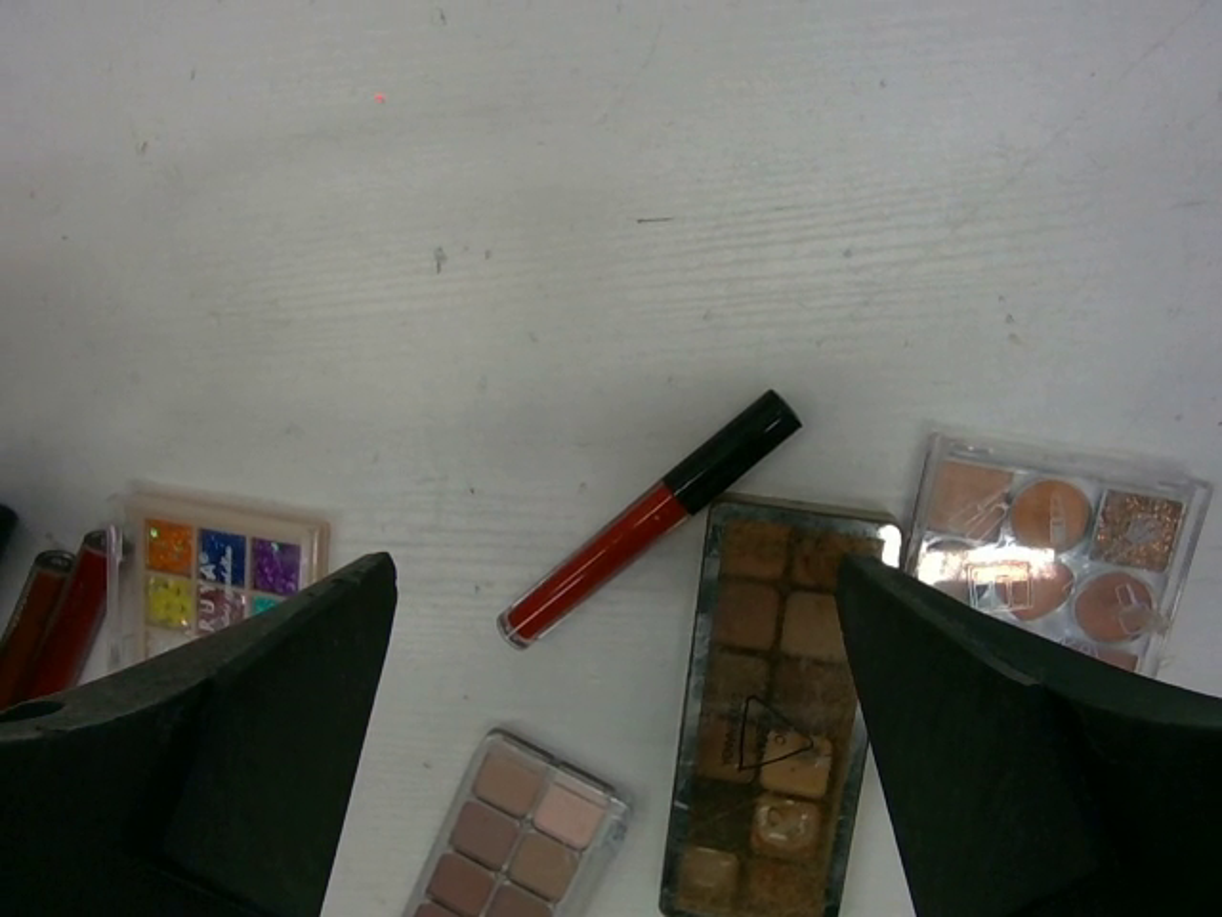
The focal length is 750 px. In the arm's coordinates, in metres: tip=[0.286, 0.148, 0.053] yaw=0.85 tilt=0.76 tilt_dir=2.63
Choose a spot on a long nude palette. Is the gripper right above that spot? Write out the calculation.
Long nude palette: at (531, 831)
Going straight down, the gripper lands at: (655, 526)
Offset right in the image: about -0.040 m
Offset up in the image: about -0.099 m
Image right, in the arm's axes = (cos(yaw), sin(yaw)) = (cos(0.85), sin(0.85)) = (0.660, 0.751)
Image up, in the arm's axes = (-sin(yaw), cos(yaw)) = (-0.751, 0.660)
Move = offset right * image right + offset up * image up = -0.040 * (0.660, 0.751) + (-0.099) * (-0.751, 0.660) = (0.048, -0.095) m
New position = tip + move = (0.286, 0.148) + (0.048, -0.095) = (0.334, 0.053) m
Length of the move = sqrt(0.048^2 + (-0.095)^2) = 0.106 m
Lined up (within 0.02 m)? 0.106 >= 0.02, so no
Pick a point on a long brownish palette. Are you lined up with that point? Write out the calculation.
Long brownish palette: at (770, 765)
Going straight down, the gripper lands at: (655, 526)
Offset right in the image: about 0.032 m
Offset up in the image: about -0.070 m
Image right, in the arm's axes = (cos(yaw), sin(yaw)) = (cos(0.85), sin(0.85)) = (0.660, 0.751)
Image up, in the arm's axes = (-sin(yaw), cos(yaw)) = (-0.751, 0.660)
Move = offset right * image right + offset up * image up = 0.032 * (0.660, 0.751) + (-0.070) * (-0.751, 0.660) = (0.074, -0.022) m
New position = tip + move = (0.286, 0.148) + (0.074, -0.022) = (0.360, 0.126) m
Length of the move = sqrt(0.074^2 + (-0.022)^2) = 0.077 m
Lined up (within 0.02 m)? 0.077 >= 0.02, so no
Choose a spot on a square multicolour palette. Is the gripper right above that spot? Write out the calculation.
Square multicolour palette: at (210, 564)
Going straight down, the gripper lands at: (655, 526)
Offset right in the image: about -0.144 m
Offset up in the image: about -0.016 m
Image right, in the arm's axes = (cos(yaw), sin(yaw)) = (cos(0.85), sin(0.85)) = (0.660, 0.751)
Image up, in the arm's axes = (-sin(yaw), cos(yaw)) = (-0.751, 0.660)
Move = offset right * image right + offset up * image up = -0.144 * (0.660, 0.751) + (-0.016) * (-0.751, 0.660) = (-0.083, -0.119) m
New position = tip + move = (0.286, 0.148) + (-0.083, -0.119) = (0.203, 0.029) m
Length of the move = sqrt((-0.083)^2 + (-0.119)^2) = 0.145 m
Lined up (within 0.02 m)? 0.145 >= 0.02, so no
